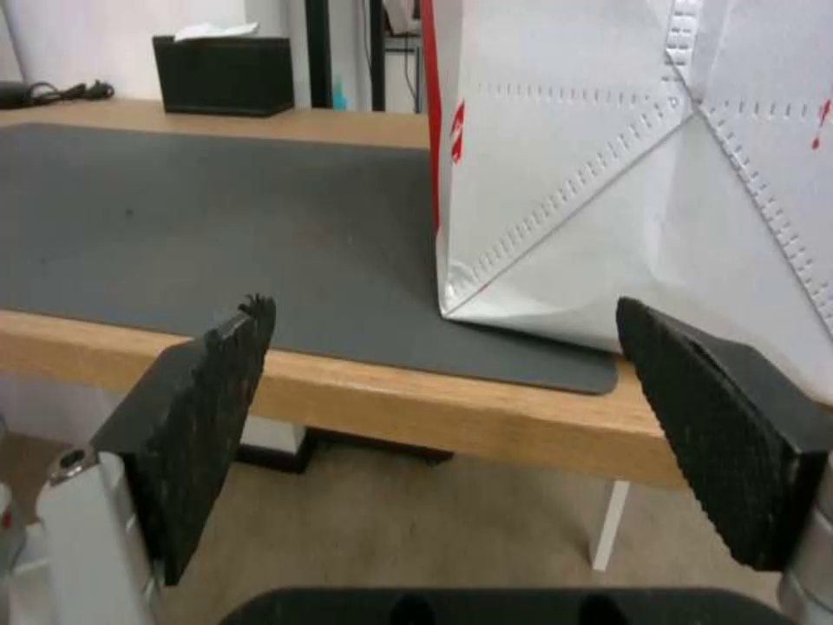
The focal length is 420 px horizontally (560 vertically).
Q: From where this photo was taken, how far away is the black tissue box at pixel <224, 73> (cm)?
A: 73.5 centimeters.
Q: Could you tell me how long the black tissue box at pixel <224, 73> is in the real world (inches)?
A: 9.1 inches.
